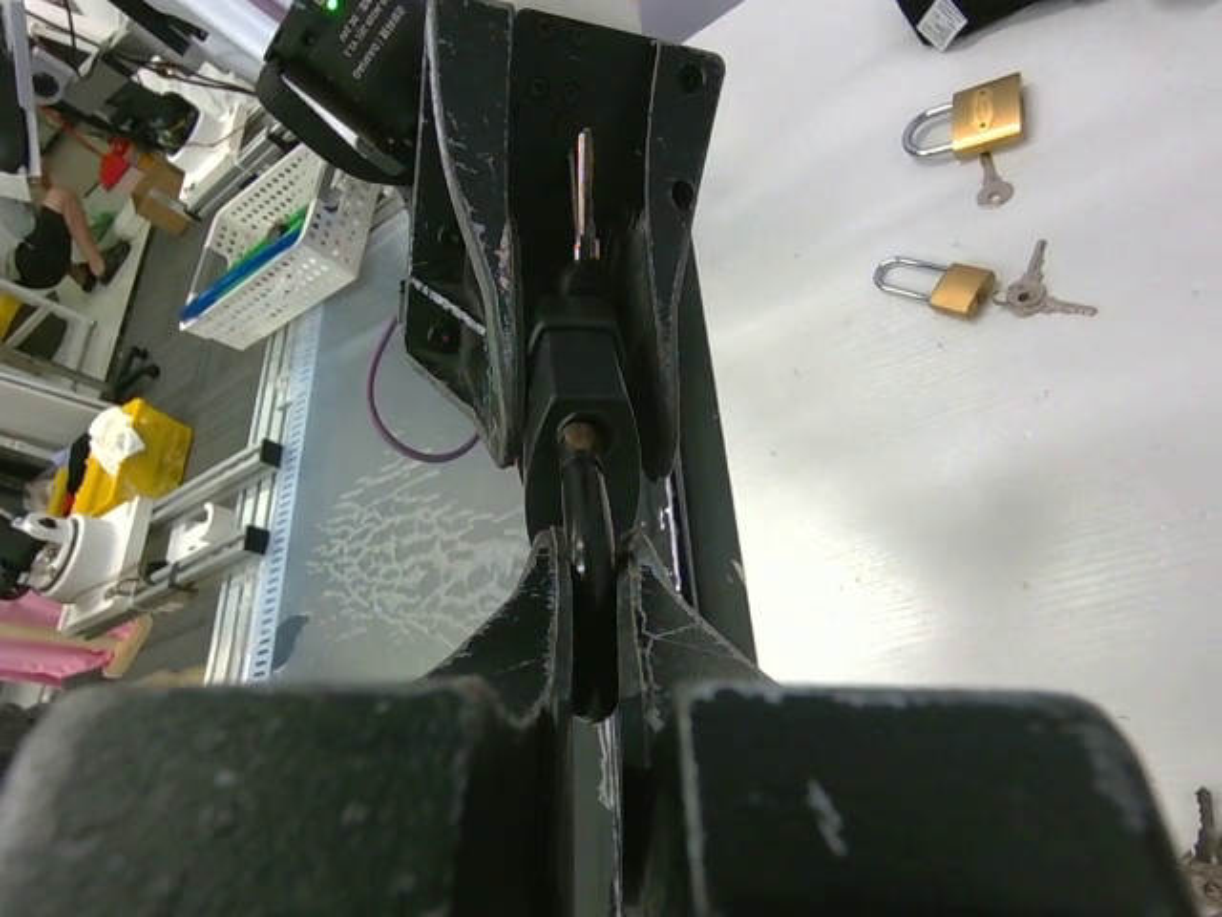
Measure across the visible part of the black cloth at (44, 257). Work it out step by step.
True size ~ 41.5 cm
Opposite edges: (27, 287), (64, 223)
Apparent size = sqrt((64 - 27)**2 + (287 - 223)**2) = 74 px
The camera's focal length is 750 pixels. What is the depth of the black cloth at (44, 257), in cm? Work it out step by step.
Distance from the camera = focal length * true size / apparent size = 750 * 41.5 / 74 = 420.6 cm
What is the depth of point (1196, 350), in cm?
36.4
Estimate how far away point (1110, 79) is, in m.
0.44
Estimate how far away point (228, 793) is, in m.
0.03
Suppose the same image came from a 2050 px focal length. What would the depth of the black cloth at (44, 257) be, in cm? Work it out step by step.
Distance from the camera = focal length * true size / apparent size = 2050 * 41.5 / 74 = 1149.7 cm
